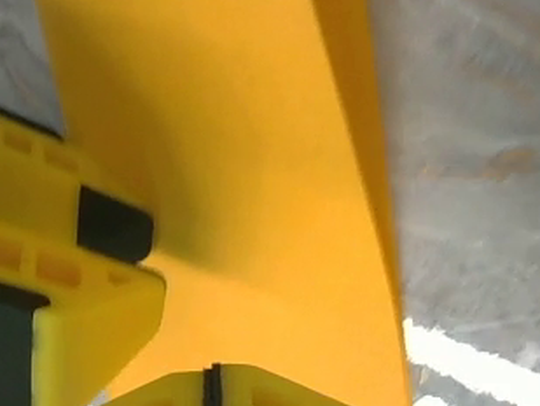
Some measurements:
What's the camera's distance to the paper at (186, 23) (millimeters)?
152 millimetres
What's the camera's distance to the spot at pixel (130, 7) (millimeters)?
159 millimetres
What's the camera's distance to the spot at pixel (215, 377) (millimeters)?
88 millimetres
What's the camera's distance to the spot at pixel (436, 321) (millimeters)?
147 millimetres
What's the camera's distance to the spot at pixel (511, 249) (millimeters)?
136 millimetres
